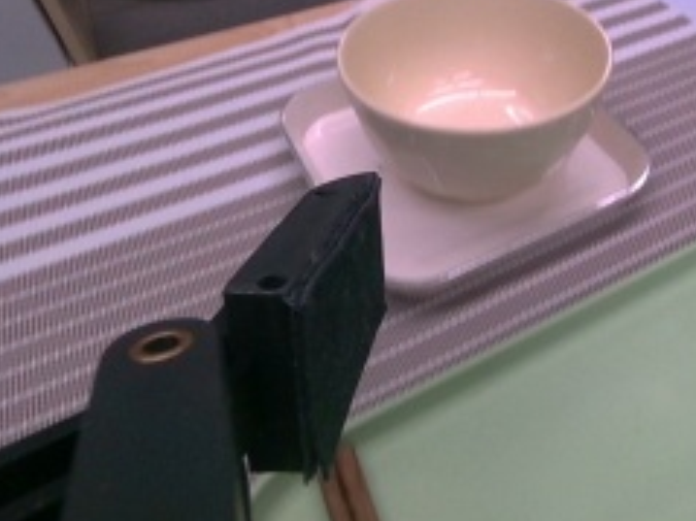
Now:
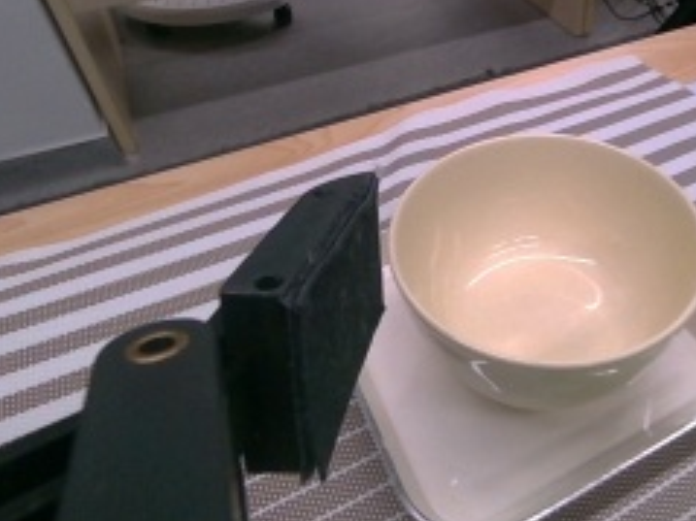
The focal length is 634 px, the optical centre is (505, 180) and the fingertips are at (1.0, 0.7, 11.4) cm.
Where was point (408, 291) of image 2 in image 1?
[358, 93]
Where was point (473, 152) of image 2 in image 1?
out of view
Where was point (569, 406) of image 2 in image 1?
[499, 197]
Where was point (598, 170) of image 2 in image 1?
[526, 13]
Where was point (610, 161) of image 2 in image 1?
[535, 3]
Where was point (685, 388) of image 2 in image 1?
[599, 192]
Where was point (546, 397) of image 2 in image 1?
[478, 183]
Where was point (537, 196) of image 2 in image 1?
[475, 39]
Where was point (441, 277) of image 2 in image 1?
[392, 102]
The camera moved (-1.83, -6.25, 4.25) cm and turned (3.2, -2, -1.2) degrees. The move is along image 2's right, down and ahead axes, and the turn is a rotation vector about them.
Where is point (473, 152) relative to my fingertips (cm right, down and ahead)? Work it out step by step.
Same point in image 1: out of view, so can't triangulate
Depth by eye ≈ 27.5 cm
Right of the camera = (x - centre x) · depth / focal length = (473 - 505) · 27.5 / 634 = -1.4 cm
Down from the camera = (y - centre y) · depth / focal length = (152 - 180) · 27.5 / 634 = -1.2 cm
From the fingertips = (right, down, depth) - fingertips = (-1.4, -1.2, 27.5) - (1.0, 0.7, 11.4) = (-2.4, -1.9, 16.1) cm
Between the fingers? no
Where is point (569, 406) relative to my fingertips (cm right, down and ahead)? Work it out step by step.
Same point in image 1: (499, 197)
Lens distortion: small
Corrected for the turn = (499, 197) rotated by (-3.2, 2, 1.2) degrees = (520, 233)
Parallax in y = 233 - 406 = -173 px
Pixels from centre = 233 - 180 = 53 px
Depth = (focal length · move down - pixels from centre · move ahead) / parallax = (634 · (-6.25) - 53 · 4.25) / (-173) = (-3962.5 - 225.25) / (-173) = -4187.75 / (-173) = 24.2 cm
Right of the camera = (x - centre x) · depth / focal length = (569 - 505) · 24.2 / 634 = 2.4 cm
Down from the camera = (y - centre y) · depth / focal length = (406 - 180) · 24.2 / 634 = 8.6 cm
From the fingertips = (right, down, depth) - fingertips = (2.4, 8.6, 24.2) - (1.0, 0.7, 11.4) = (1.4, 7.9, 12.8) cm
Between the fingers? no
